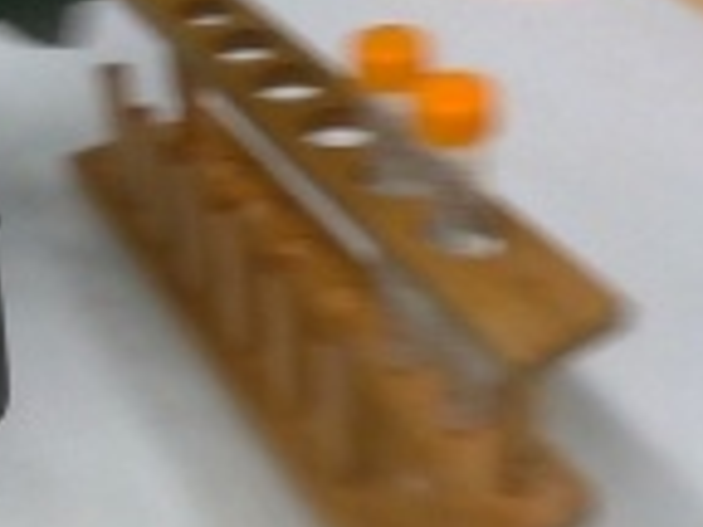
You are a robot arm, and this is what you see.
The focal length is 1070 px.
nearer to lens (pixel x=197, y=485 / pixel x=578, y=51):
Pixel x=197, y=485
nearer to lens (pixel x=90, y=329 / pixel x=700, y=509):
Pixel x=700, y=509
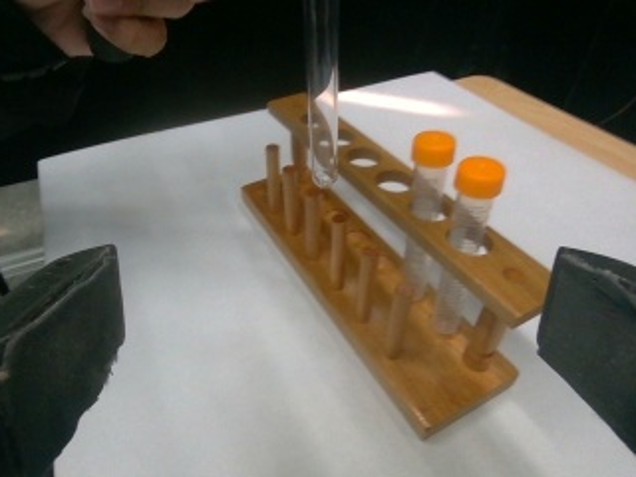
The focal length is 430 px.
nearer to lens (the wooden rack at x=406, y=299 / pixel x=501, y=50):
The wooden rack at x=406, y=299
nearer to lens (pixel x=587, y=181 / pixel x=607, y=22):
Pixel x=587, y=181
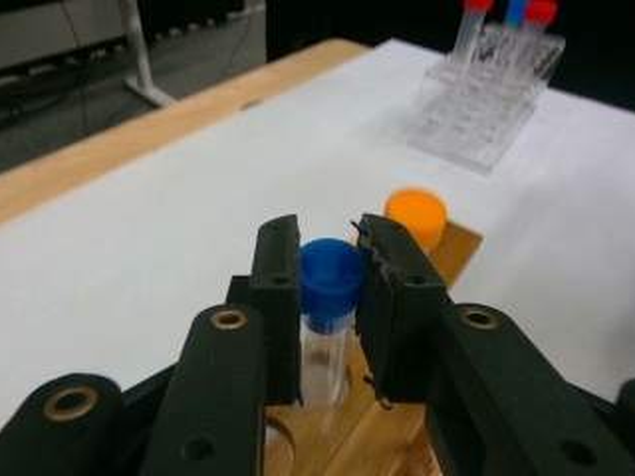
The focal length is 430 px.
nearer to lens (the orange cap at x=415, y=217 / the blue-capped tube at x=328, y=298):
The blue-capped tube
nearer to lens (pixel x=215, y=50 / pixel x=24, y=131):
Pixel x=24, y=131
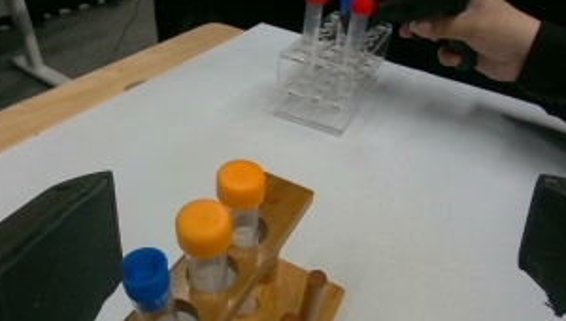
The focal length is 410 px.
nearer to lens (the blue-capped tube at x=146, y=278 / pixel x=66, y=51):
The blue-capped tube at x=146, y=278
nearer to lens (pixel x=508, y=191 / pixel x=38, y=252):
Pixel x=38, y=252
